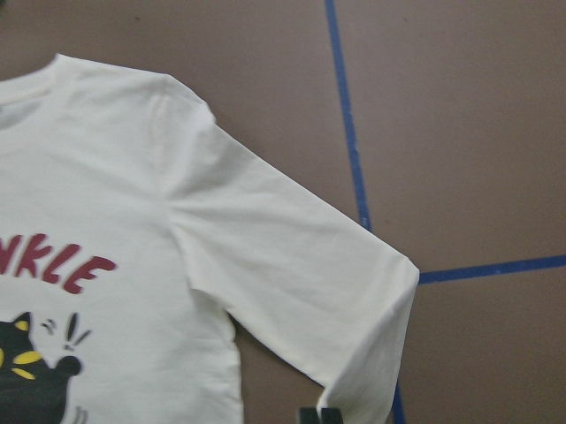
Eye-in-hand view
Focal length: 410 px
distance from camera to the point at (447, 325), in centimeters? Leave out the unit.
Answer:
38.1
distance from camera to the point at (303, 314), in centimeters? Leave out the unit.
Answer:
37.1
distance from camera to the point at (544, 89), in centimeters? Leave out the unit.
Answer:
41.7
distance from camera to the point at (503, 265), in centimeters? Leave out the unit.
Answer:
38.6
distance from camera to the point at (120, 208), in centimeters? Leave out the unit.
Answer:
40.2
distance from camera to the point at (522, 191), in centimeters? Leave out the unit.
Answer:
39.9
